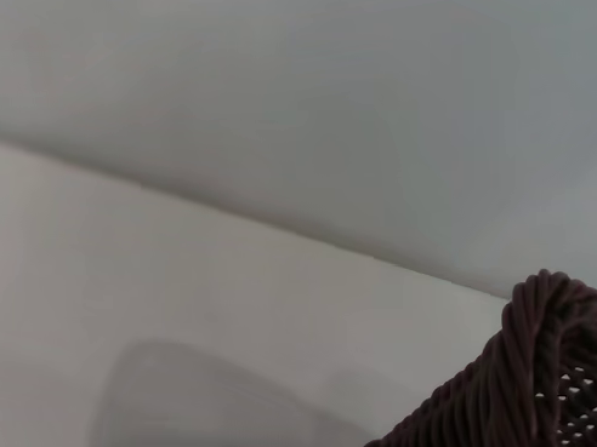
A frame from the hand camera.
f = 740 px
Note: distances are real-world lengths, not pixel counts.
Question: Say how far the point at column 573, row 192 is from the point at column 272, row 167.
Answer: 19.5 cm.

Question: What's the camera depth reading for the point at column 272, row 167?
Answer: 42.8 cm.

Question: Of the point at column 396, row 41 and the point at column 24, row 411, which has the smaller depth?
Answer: The point at column 24, row 411.

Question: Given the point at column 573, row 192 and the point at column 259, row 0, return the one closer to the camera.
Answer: The point at column 259, row 0.

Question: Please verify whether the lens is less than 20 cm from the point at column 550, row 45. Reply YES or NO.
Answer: NO.

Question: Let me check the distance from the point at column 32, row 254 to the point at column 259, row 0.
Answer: 15.1 cm.

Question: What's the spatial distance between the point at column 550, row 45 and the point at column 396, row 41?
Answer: 7.7 cm.

